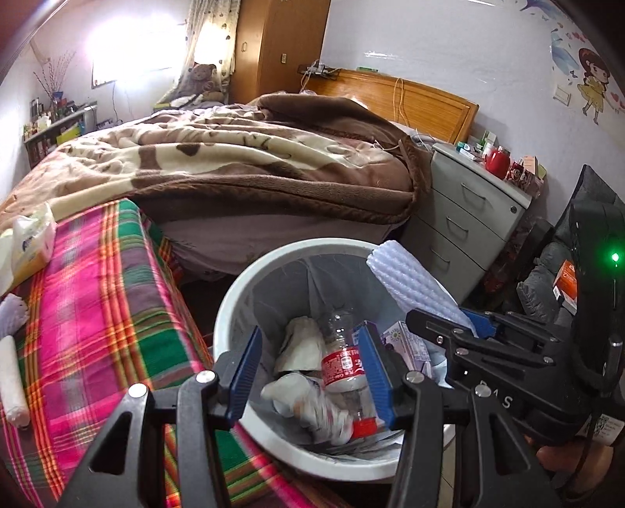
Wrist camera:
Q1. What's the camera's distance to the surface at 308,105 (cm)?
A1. Depth: 87.7 centimetres.

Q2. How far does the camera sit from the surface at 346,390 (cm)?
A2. It's 20.9 centimetres away.

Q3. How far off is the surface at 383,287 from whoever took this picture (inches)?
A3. Somewhere near 11.2 inches.

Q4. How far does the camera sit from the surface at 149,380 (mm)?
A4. Depth: 133 millimetres.

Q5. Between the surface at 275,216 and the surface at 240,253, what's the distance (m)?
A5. That's roughly 0.106 metres.

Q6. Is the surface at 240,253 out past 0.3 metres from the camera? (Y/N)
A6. Y.

